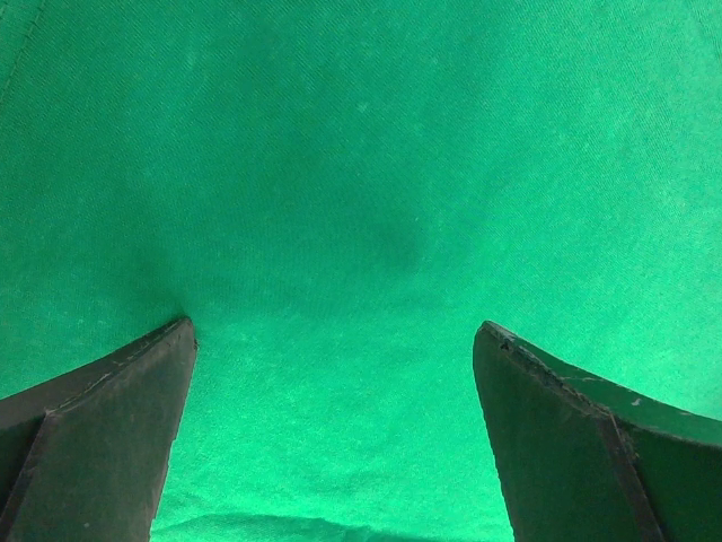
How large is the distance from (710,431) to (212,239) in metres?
0.12

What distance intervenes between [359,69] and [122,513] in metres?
0.12

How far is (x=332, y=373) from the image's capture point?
0.18 metres

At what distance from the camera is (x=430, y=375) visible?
19.7 centimetres

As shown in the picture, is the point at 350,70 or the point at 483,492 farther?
the point at 483,492

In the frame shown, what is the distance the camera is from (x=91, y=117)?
113 millimetres

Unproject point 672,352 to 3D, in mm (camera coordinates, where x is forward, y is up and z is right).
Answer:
(259, -42, 159)

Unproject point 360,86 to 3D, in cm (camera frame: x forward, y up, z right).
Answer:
(13.5, 5.1, 0.0)

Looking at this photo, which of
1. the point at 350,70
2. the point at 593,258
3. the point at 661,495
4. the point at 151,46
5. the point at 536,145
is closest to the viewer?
the point at 661,495

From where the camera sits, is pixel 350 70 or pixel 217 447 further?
pixel 217 447

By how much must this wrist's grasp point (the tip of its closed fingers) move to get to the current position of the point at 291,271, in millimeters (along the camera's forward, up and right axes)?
(4, 19, -12)

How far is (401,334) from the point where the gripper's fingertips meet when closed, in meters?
0.04

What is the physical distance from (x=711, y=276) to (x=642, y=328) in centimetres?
4.1

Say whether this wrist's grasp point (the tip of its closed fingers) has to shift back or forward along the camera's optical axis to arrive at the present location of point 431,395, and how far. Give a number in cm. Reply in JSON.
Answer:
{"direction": "forward", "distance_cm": 5.5}

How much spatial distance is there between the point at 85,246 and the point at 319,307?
0.07 m

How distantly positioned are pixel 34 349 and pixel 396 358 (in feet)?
0.39

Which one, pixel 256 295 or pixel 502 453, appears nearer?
pixel 502 453

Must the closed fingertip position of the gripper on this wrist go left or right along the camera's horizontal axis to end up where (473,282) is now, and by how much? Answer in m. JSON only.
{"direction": "right", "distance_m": 0.052}

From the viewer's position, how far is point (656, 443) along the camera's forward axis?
6.8 cm

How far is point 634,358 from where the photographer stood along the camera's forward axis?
24.8 centimetres

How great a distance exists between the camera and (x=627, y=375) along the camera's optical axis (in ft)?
0.83

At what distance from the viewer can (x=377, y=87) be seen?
0.14 metres

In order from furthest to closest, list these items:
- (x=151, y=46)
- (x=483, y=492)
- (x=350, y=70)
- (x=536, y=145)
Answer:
(x=483, y=492), (x=536, y=145), (x=350, y=70), (x=151, y=46)

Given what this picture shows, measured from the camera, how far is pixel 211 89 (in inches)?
4.74

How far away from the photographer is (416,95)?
143 millimetres

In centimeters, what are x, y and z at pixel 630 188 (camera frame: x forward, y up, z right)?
(19.4, 3.2, 10.3)

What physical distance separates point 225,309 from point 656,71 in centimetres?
16.7
